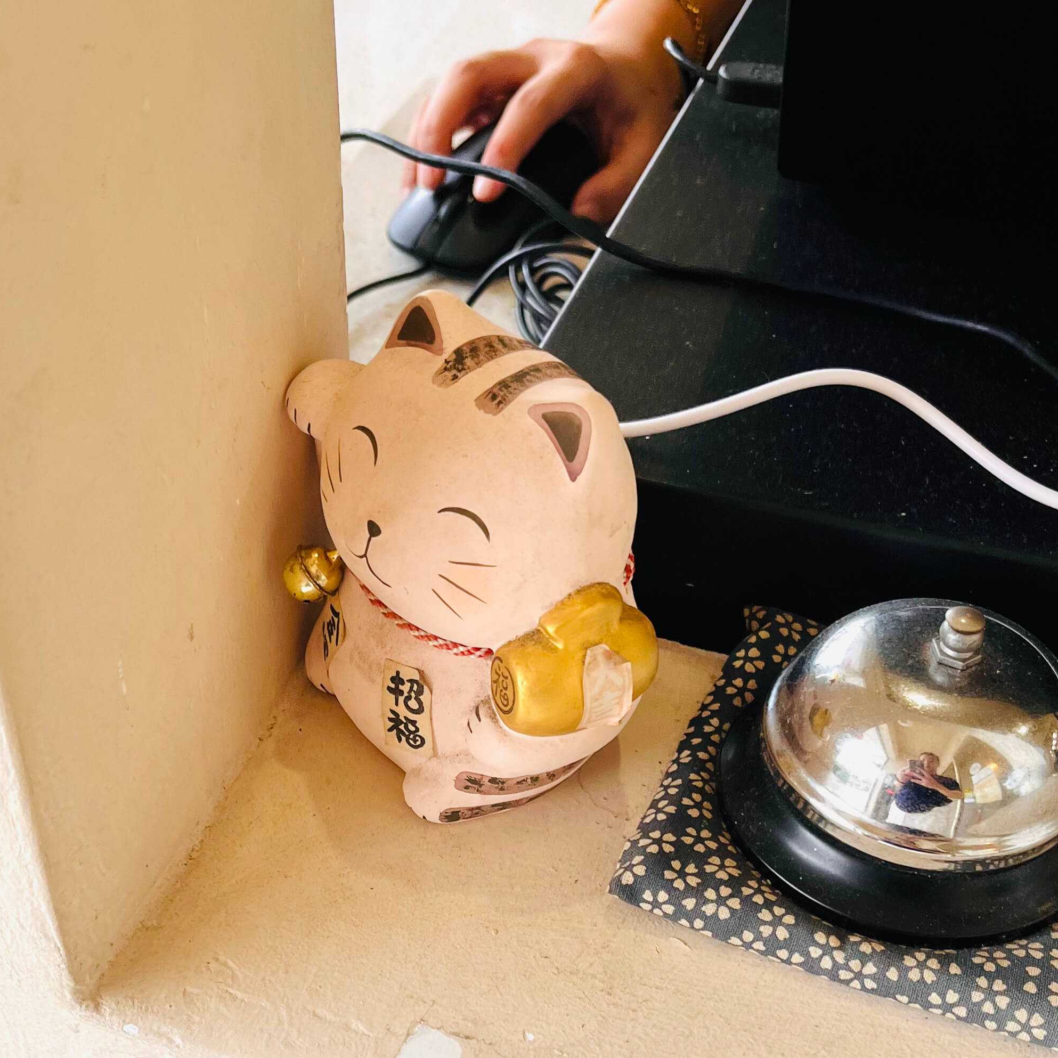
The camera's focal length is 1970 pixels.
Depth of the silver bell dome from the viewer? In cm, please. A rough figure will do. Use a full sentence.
The distance from the camera to the silver bell dome is 44 centimeters.

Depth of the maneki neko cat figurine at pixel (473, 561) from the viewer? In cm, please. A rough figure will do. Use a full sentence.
The distance from the camera to the maneki neko cat figurine at pixel (473, 561) is 42 centimeters.

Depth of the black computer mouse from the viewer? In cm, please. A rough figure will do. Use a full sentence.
The distance from the camera to the black computer mouse is 71 centimeters.

